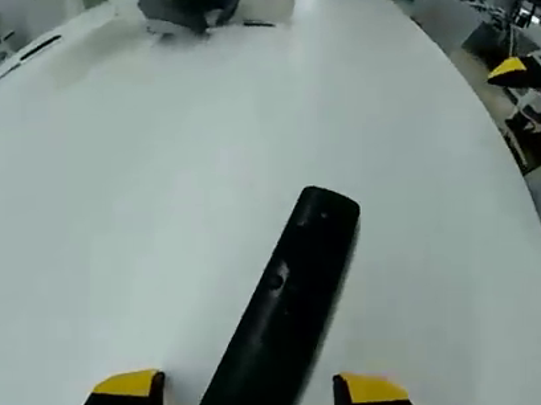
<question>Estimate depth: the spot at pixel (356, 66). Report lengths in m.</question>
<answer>0.315 m</answer>
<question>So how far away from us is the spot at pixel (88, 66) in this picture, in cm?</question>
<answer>31.6 cm</answer>
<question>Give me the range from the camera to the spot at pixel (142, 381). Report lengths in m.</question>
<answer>0.080 m</answer>
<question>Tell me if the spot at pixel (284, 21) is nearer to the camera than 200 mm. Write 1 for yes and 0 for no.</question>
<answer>0</answer>
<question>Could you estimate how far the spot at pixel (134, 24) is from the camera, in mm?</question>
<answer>432 mm</answer>
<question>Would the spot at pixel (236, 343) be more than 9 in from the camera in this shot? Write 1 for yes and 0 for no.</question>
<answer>0</answer>
